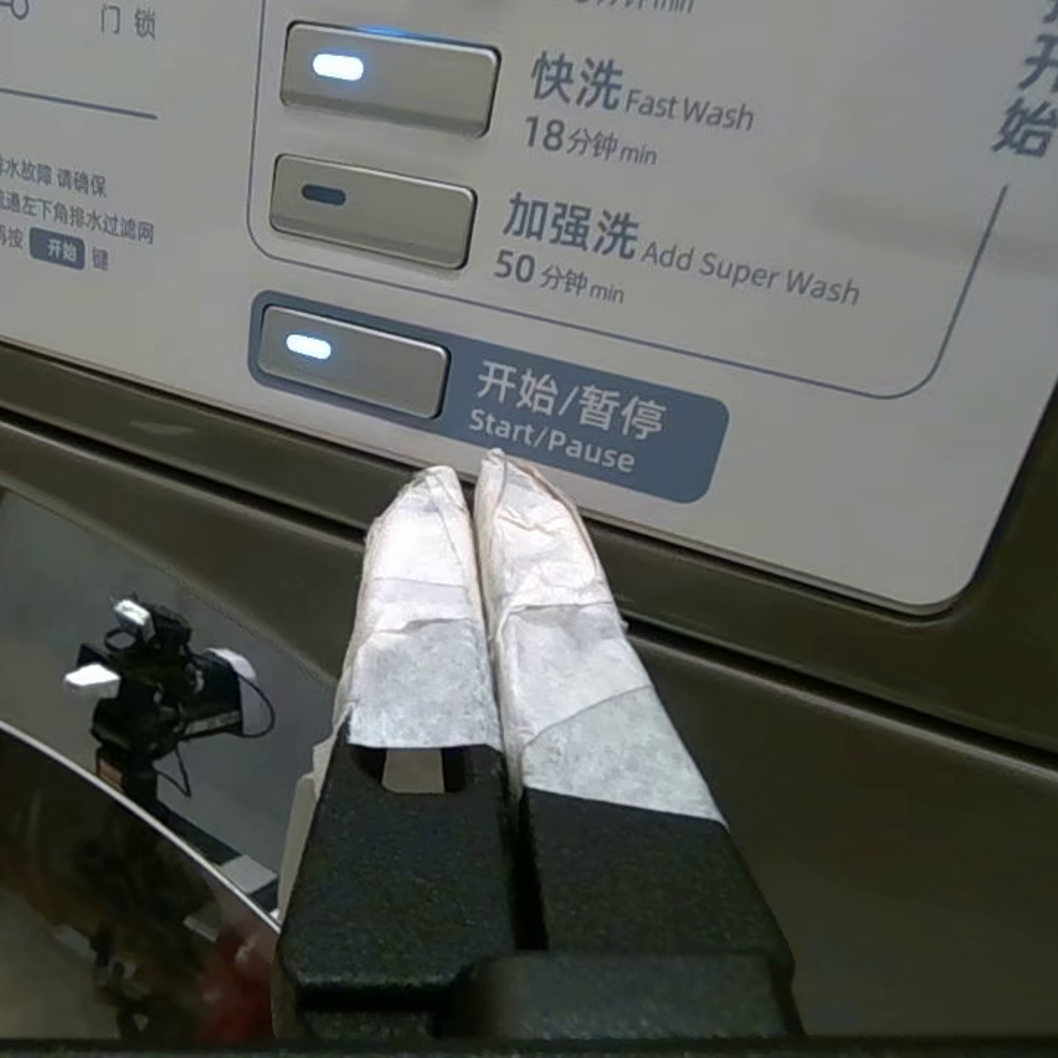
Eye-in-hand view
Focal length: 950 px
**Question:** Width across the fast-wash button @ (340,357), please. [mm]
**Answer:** Best guess: 12 mm.

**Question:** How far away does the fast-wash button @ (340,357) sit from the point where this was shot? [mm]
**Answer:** Approximately 154 mm.

